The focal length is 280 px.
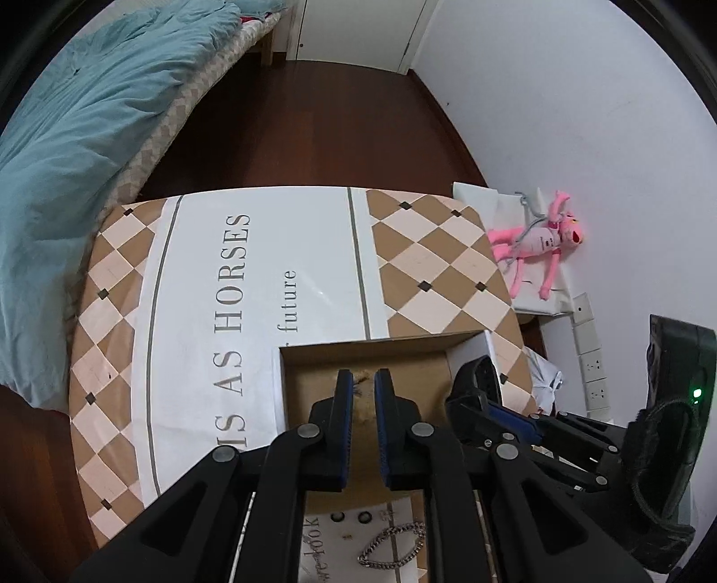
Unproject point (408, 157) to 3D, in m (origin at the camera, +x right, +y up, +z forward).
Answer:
(0.216, 0.668, 1.107)

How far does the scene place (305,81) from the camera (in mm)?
1245

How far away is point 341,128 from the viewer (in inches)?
42.82

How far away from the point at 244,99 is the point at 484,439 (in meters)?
1.636

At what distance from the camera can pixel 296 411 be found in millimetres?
228

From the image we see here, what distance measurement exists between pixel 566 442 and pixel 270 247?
31.7 centimetres

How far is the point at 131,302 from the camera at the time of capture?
0.729ft

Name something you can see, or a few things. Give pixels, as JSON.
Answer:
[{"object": "silver chain bracelet", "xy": [395, 550]}, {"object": "open cardboard box", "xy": [287, 395]}, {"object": "teal duvet", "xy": [81, 135]}]

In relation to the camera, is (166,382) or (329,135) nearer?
(166,382)

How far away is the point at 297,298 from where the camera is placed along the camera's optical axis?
0.892 feet

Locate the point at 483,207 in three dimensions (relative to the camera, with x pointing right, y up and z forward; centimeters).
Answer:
(38.2, 30.4, 75.6)

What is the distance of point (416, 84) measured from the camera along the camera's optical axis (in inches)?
59.24

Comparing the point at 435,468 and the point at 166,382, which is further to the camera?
the point at 166,382

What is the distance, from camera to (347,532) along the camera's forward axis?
0.194 m

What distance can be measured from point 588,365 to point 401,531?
749mm

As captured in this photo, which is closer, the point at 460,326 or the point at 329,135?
the point at 460,326

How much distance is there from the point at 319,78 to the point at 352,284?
68.83 inches

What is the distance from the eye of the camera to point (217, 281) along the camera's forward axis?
0.257m
